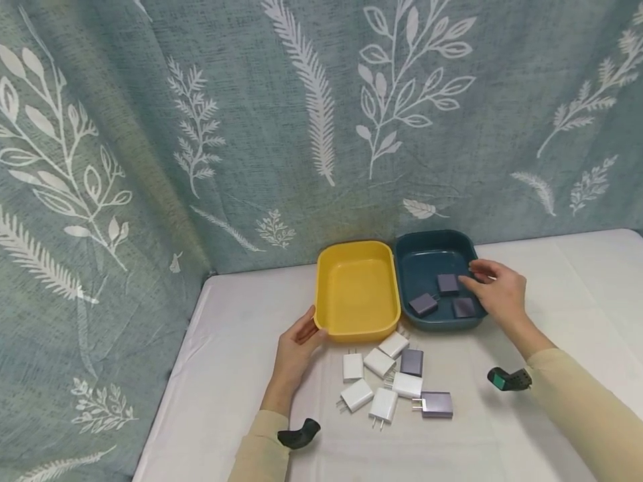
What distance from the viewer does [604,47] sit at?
41.3 cm

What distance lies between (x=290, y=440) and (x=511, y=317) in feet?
1.240

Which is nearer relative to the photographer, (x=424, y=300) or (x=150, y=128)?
(x=150, y=128)

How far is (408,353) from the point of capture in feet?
1.899

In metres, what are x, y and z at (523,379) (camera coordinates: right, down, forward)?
(0.278, 0.211, 0.438)

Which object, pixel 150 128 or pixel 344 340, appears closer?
pixel 150 128

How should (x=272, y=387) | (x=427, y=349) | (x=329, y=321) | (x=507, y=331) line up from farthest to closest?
(x=329, y=321), (x=427, y=349), (x=272, y=387), (x=507, y=331)

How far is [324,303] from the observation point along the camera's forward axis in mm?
705

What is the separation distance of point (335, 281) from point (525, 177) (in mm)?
434

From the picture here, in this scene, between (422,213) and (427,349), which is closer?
(427,349)

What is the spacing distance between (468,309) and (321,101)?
0.475m

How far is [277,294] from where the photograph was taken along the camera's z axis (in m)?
0.760

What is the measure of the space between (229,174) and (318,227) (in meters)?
0.211

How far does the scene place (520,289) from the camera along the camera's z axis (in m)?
0.490

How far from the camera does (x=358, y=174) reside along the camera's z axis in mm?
583

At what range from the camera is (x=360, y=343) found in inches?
24.24

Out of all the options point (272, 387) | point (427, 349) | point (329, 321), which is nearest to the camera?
point (272, 387)

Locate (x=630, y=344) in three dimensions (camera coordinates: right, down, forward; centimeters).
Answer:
(52.2, 19.5, 52.7)

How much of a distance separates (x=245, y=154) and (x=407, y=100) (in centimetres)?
26.9

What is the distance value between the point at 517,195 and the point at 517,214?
0.225 ft

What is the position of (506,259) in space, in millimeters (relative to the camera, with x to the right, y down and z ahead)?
(413, 47, 714)

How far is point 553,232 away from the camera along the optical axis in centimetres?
70.5

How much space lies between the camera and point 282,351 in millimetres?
584
